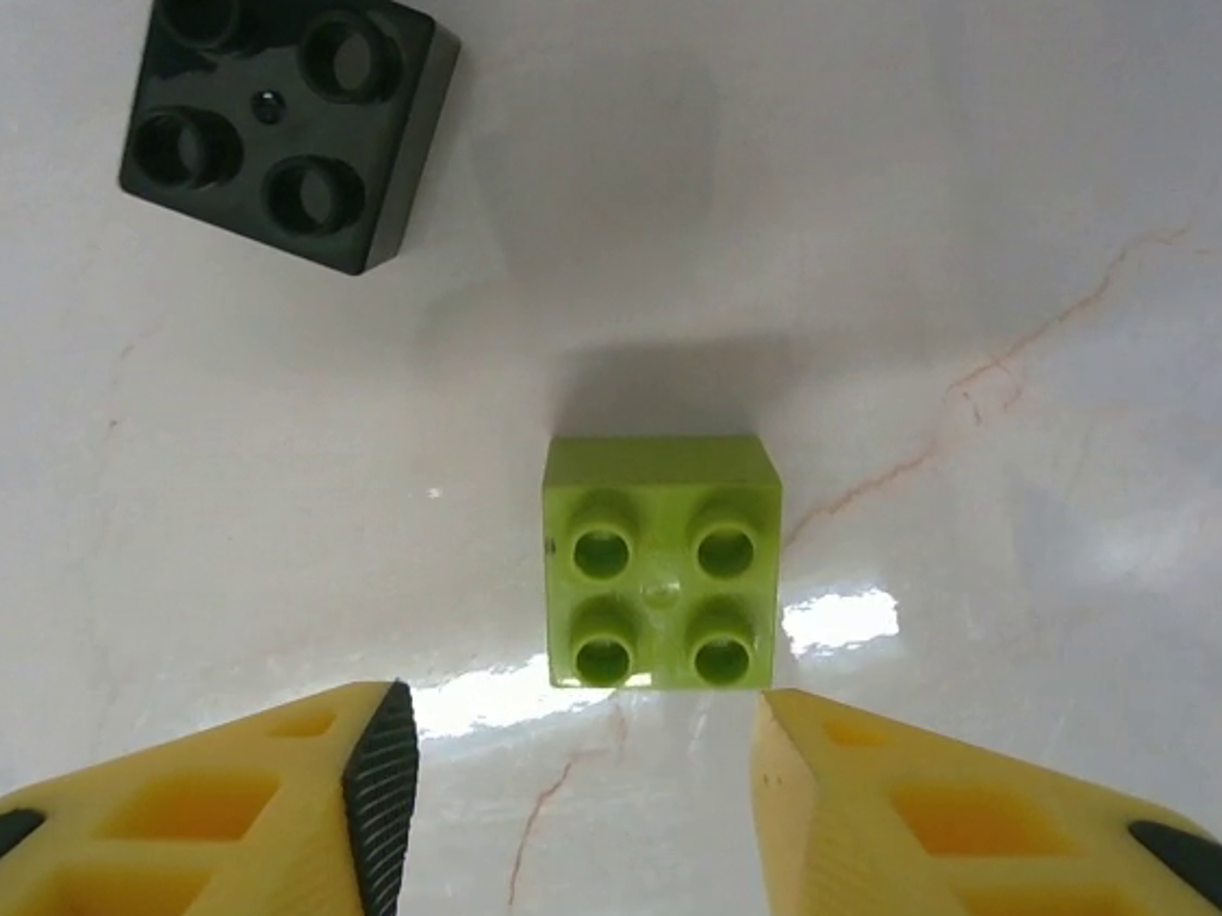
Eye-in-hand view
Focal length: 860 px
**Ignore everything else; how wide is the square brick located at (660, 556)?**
3cm.

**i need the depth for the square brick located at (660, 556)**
11cm.

